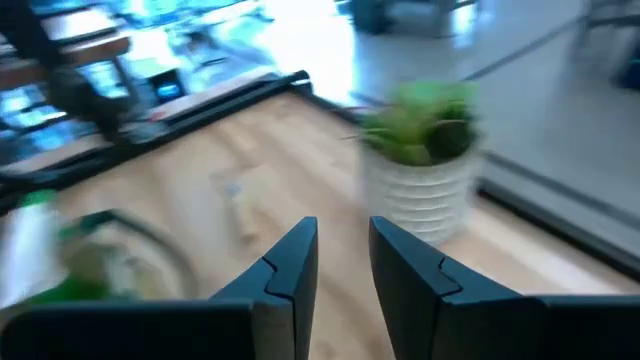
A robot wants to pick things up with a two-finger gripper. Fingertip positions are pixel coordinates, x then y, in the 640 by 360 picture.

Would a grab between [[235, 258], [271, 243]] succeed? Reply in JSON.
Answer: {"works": false, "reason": "misses"}

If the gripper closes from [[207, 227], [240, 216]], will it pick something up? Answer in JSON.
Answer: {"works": false, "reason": "finger_hits_object"}

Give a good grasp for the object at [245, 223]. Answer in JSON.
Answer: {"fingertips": [[232, 223], [257, 213]]}

